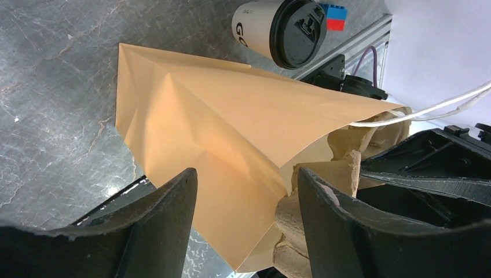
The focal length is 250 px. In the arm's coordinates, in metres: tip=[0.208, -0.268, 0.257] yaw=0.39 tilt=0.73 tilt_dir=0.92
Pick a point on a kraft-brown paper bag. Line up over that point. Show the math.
Kraft-brown paper bag: at (215, 116)
Spot straight below the gripper: (203, 137)
Error right in the picture ≈ 0.006 m
Error up in the picture ≈ 0.019 m
Picture right, in the arm's axes = (cos(yaw), sin(yaw)) = (cos(0.39), sin(0.39)) = (0.925, 0.380)
Picture up, in the arm's axes = (-sin(yaw), cos(yaw)) = (-0.380, 0.925)
Move = error right · picture right + error up · picture up = 0.006 · (0.925, 0.380) + 0.019 · (-0.380, 0.925) = (-0.002, 0.020) m
Goal = tip + move = (0.208, -0.268) + (-0.002, 0.020) = (0.206, -0.248) m
Length of the move = √((-0.002)² + 0.020²) = 0.02010 m
Lined up to begin with (within 0.02 m)? 0.02010 ≥ 0.02, so no
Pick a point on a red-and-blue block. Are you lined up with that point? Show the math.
Red-and-blue block: at (336, 11)
Spot straight below the gripper: (203, 137)
Error right in the picture ≈ 0.377 m
Error up in the picture ≈ 0.060 m
Picture right, in the arm's axes = (cos(yaw), sin(yaw)) = (cos(0.39), sin(0.39)) = (0.925, 0.380)
Picture up, in the arm's axes = (-sin(yaw), cos(yaw)) = (-0.380, 0.925)
Move = error right · picture right + error up · picture up = 0.377 · (0.925, 0.380) + 0.060 · (-0.380, 0.925) = (0.326, 0.199) m
Goal = tip + move = (0.208, -0.268) + (0.326, 0.199) = (0.534, -0.069) m
Length of the move = √(0.326² + 0.199²) = 0.382 m
Lined up (within 0.02 m)? 0.382 ≥ 0.02, so no
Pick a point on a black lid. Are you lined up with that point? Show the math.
Black lid: at (299, 29)
Spot straight below the gripper: (203, 137)
Error right in the picture ≈ 0.182 m
Error up in the picture ≈ 0.053 m
Picture right, in the arm's axes = (cos(yaw), sin(yaw)) = (cos(0.39), sin(0.39)) = (0.925, 0.380)
Picture up, in the arm's axes = (-sin(yaw), cos(yaw)) = (-0.380, 0.925)
Move = error right · picture right + error up · picture up = 0.182 · (0.925, 0.380) + 0.053 · (-0.380, 0.925) = (0.148, 0.118) m
Goal = tip + move = (0.208, -0.268) + (0.148, 0.118) = (0.356, -0.150) m
Length of the move = √(0.148² + 0.118²) = 0.189 m
Lined up (within 0.02 m)? 0.189 ≥ 0.02, so no
